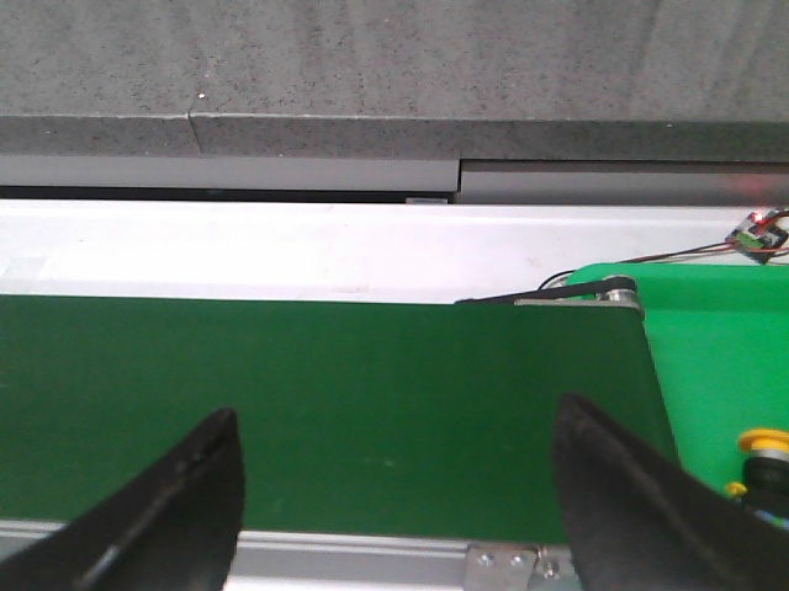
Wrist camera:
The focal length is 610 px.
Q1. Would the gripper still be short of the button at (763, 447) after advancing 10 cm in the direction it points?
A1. yes

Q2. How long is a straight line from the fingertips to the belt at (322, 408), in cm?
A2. approximately 23.2 cm

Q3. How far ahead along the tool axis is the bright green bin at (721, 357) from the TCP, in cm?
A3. approximately 28.9 cm

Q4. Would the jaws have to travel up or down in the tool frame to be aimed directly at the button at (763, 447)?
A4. down

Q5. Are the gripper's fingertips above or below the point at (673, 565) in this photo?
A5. above

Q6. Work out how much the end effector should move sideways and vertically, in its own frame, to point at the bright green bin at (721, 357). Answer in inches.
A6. right by 9.0 in, down by 5.2 in

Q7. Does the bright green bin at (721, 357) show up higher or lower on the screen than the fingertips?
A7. higher

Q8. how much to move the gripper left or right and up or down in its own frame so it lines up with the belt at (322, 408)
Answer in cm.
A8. left by 4.3 cm, down by 11.6 cm

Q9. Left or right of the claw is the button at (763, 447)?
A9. right

